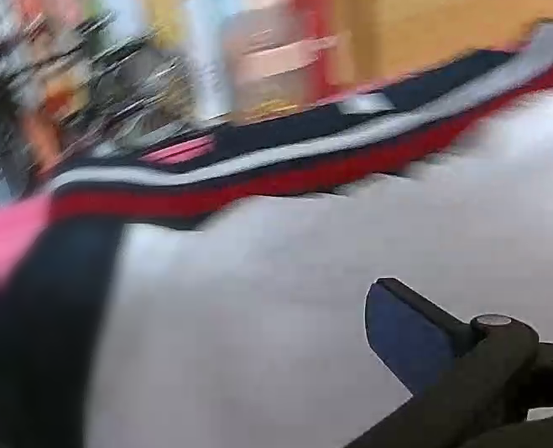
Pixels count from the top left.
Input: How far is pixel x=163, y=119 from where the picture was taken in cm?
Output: 37.8 cm
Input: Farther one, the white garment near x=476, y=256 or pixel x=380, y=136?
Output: pixel x=380, y=136
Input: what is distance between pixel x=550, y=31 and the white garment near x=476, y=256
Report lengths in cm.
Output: 19.7 cm
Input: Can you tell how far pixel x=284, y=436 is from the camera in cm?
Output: 15.4 cm
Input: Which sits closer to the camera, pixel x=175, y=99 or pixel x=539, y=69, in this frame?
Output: pixel x=539, y=69
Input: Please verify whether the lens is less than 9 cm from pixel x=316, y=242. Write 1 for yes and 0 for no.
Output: 0
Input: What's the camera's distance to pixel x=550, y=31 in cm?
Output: 33.1 cm
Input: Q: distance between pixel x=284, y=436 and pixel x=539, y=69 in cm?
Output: 23.4 cm
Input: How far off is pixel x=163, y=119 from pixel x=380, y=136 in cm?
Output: 16.0 cm
